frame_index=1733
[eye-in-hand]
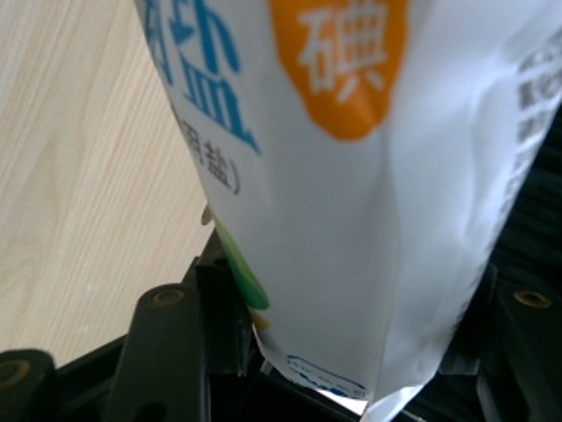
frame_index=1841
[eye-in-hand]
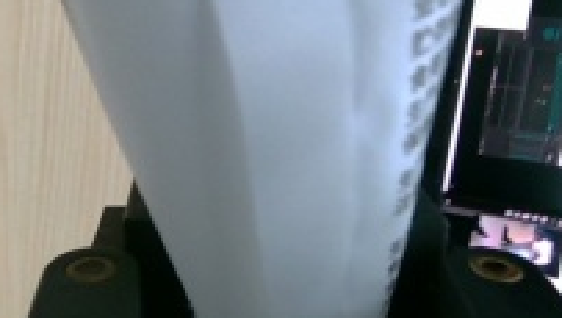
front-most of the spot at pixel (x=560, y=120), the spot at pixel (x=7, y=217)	The spot at pixel (x=7, y=217)
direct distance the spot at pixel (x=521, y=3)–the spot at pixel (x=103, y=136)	1.35 m
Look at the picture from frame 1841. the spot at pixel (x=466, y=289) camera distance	0.07 m
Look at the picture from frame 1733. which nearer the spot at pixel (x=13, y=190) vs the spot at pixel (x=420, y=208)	The spot at pixel (x=420, y=208)
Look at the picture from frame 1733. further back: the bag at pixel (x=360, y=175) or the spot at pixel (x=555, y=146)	The spot at pixel (x=555, y=146)
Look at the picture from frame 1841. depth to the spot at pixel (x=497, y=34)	1.46 m
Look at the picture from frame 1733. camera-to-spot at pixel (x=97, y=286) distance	0.31 m
